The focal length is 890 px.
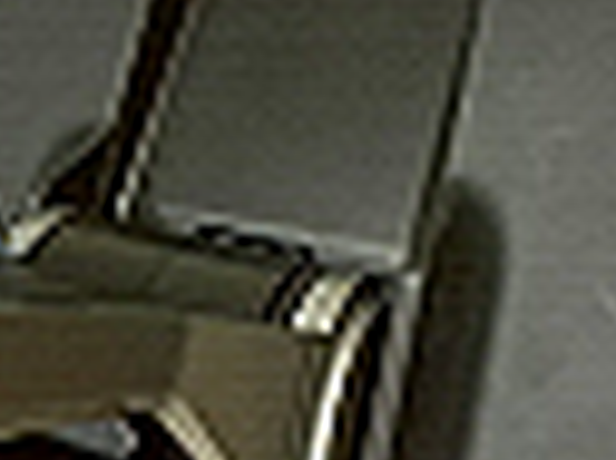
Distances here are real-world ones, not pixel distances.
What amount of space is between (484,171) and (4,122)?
0.943 ft

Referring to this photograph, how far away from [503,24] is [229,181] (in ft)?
0.555

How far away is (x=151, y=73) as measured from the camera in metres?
0.520

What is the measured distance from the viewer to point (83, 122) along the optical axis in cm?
50.4

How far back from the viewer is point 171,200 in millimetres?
509

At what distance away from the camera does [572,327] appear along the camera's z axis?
0.403 m

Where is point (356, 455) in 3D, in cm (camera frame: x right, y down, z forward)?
(2.0, 9.4, 37.4)

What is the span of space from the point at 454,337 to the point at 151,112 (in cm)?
23.0

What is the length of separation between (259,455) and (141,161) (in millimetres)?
250

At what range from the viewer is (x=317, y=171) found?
0.485 m

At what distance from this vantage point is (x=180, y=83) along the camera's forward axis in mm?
531

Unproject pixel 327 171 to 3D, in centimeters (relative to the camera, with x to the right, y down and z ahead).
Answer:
(1.0, -3.2, 48.3)

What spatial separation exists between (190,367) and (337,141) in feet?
0.773

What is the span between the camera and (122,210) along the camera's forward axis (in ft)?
1.685

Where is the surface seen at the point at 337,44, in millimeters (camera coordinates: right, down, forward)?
(16, -107, 507)

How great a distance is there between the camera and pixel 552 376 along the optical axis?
1.310 ft

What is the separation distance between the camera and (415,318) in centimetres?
38.4
